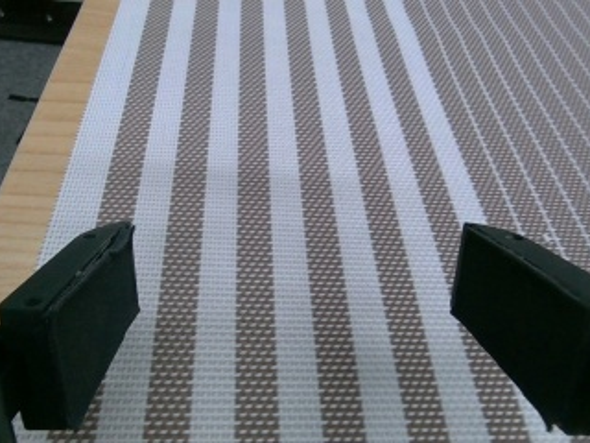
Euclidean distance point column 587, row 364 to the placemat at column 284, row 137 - 11.7 centimeters
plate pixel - not in view
